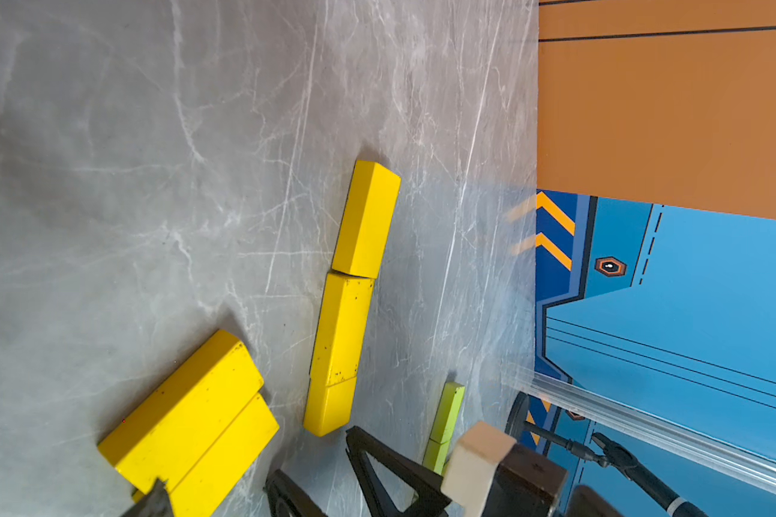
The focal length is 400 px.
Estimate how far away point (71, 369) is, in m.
0.133
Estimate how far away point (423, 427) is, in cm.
42.0
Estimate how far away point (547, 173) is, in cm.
55.5
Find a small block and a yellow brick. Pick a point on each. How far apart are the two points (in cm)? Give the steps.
Small block: pixel (332, 398), depth: about 23.7 cm
Yellow brick: pixel (371, 198), depth: about 22.6 cm
Offset in the image plane: about 11.0 cm
Depth offset = 23.7 - 22.6 = 1.1 cm
Straight-line distance = sqrt(offset in the image plane^2 + depth offset^2) = sqrt(11.0^2 + 1.1^2) = 11.1 cm
